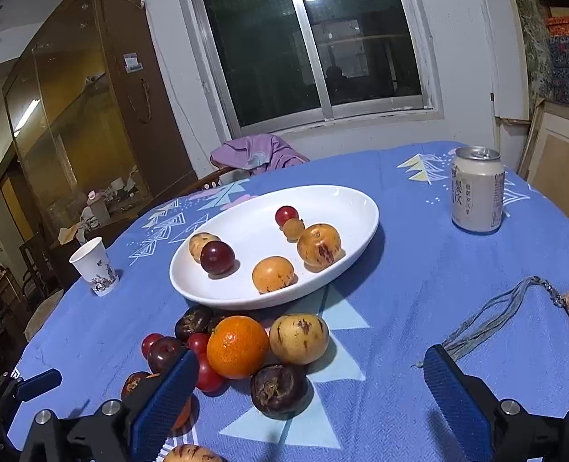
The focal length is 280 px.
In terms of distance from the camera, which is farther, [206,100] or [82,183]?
[82,183]

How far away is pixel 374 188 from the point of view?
0.434m

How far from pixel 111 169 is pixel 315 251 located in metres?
1.500

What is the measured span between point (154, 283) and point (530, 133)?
1594mm

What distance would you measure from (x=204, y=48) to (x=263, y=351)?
5.483 feet

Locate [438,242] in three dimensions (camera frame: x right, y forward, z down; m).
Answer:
(0.168, 0.276, 0.009)

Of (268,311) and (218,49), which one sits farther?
(218,49)

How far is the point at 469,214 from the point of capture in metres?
0.261

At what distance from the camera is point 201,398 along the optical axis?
0.190 meters

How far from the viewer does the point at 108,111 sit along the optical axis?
3.503 feet

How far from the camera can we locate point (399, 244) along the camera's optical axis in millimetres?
292

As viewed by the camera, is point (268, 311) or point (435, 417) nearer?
point (435, 417)

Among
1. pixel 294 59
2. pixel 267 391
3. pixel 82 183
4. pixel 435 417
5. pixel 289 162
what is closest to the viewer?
pixel 435 417

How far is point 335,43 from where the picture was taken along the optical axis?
121.2 centimetres

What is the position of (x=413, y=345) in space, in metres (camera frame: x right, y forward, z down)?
(0.094, 0.177, 0.082)

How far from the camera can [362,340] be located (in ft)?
0.649

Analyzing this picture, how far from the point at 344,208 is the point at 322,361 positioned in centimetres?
22.0

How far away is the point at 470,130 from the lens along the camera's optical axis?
44.70 inches

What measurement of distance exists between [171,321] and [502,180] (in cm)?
39.9

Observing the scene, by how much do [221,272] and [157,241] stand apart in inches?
11.18

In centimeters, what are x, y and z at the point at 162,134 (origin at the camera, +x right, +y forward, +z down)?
(-64.9, 133.7, -52.4)

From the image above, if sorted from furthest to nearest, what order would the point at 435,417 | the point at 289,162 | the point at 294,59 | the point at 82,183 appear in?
the point at 82,183 → the point at 294,59 → the point at 289,162 → the point at 435,417

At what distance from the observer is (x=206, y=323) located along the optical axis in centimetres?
24.2
